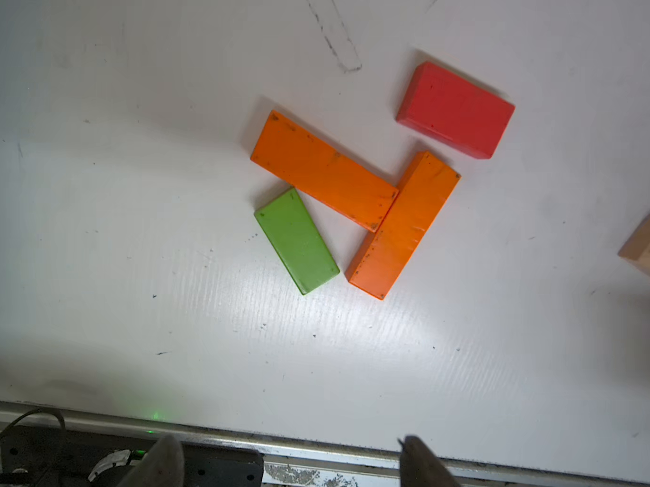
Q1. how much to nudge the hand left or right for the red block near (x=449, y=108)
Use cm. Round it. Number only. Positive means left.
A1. -9

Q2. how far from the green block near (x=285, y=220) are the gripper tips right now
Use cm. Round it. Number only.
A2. 13

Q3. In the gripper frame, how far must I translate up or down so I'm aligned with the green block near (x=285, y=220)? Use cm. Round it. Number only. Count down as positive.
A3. -3

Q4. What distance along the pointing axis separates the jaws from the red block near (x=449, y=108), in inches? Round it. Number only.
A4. 5

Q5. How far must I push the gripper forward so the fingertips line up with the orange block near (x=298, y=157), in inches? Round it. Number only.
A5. 5

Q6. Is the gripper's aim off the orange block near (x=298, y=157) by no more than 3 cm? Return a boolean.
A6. False

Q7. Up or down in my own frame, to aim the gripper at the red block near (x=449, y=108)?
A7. up

